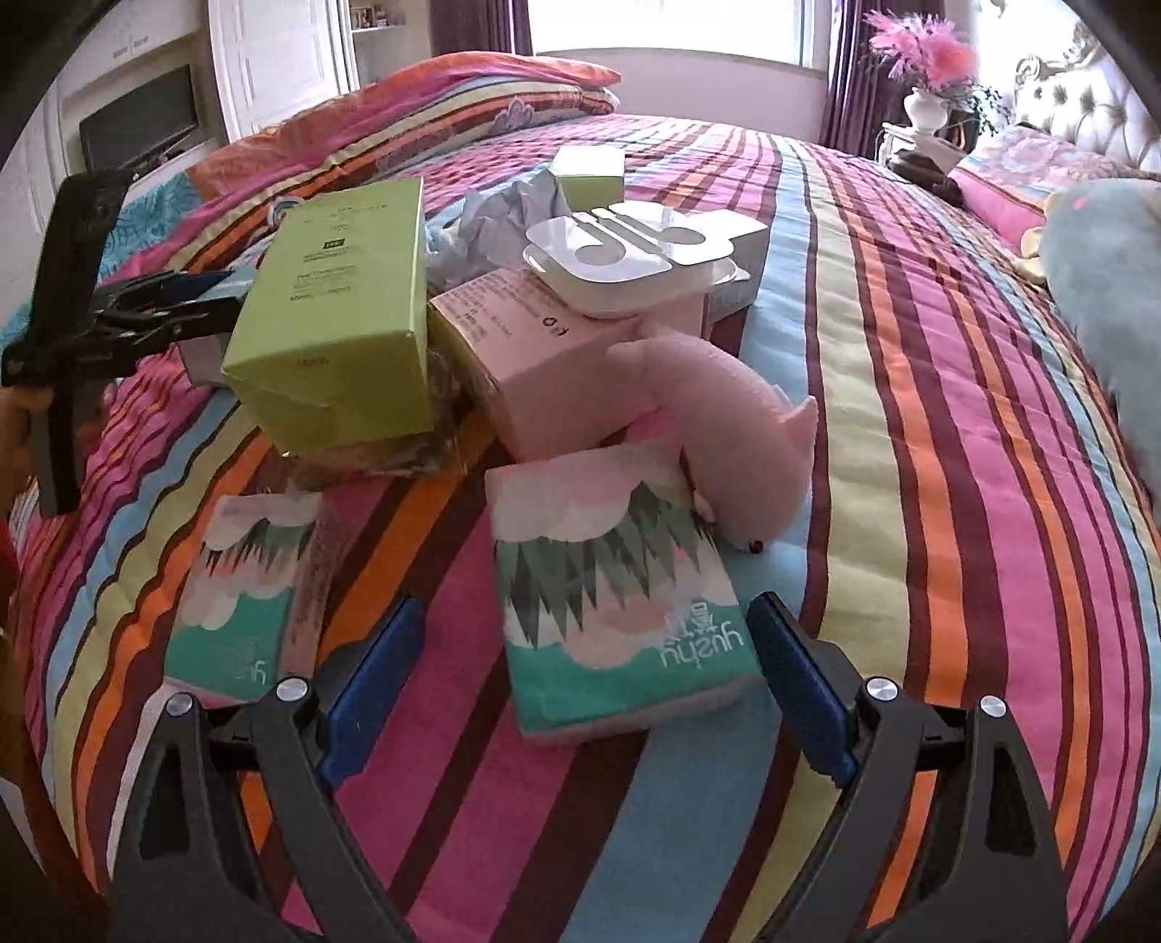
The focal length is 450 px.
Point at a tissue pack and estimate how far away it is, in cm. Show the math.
Pixel: (617, 587)
Edges: (501, 614), (723, 565)
Size in the image = sqrt((723 - 501)**2 + (614 - 565)**2) = 227 px
Real size ~ 5.3 cm
Distance = focal length * real size / size in the image = 450 * 5.3 / 227 = 10.5 cm
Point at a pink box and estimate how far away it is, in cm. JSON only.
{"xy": [552, 362], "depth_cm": 12.1}
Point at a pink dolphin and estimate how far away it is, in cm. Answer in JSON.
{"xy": [719, 435], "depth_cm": 10.5}
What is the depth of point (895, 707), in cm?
6.0
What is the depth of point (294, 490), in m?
0.146
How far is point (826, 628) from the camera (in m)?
0.106
